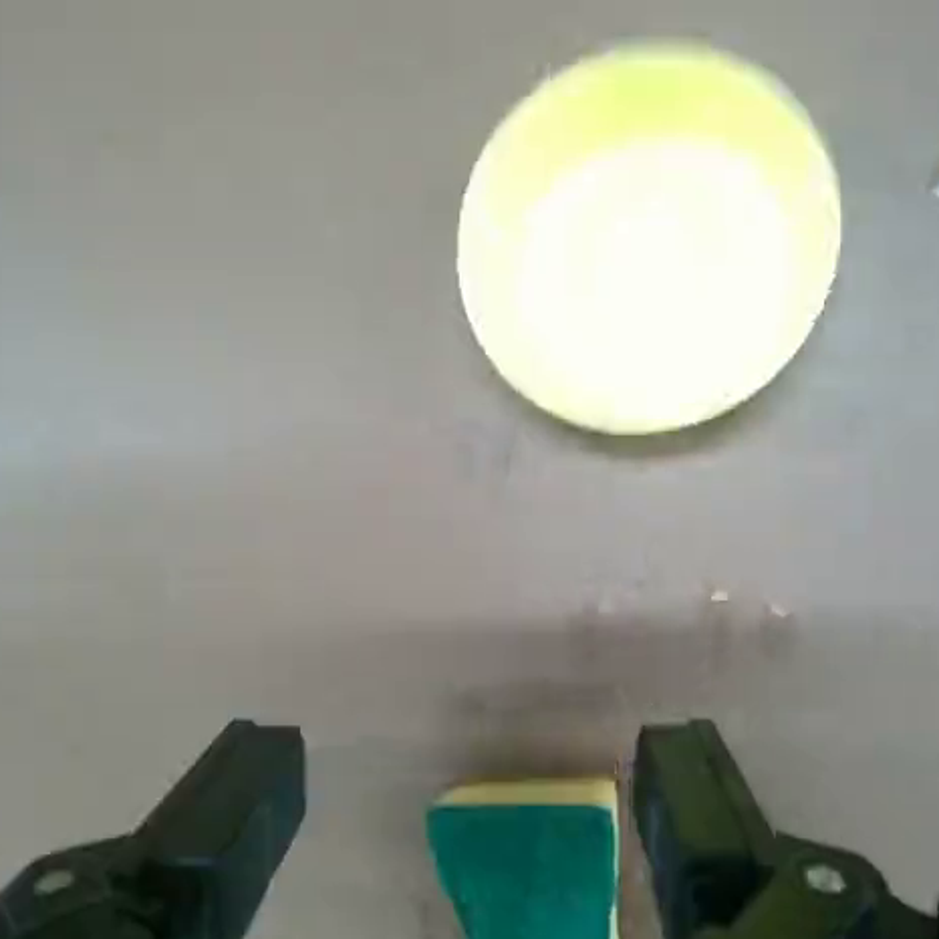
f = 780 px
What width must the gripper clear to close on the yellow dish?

About 12.0 centimetres

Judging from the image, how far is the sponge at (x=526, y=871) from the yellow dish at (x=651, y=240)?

About 22.4 centimetres

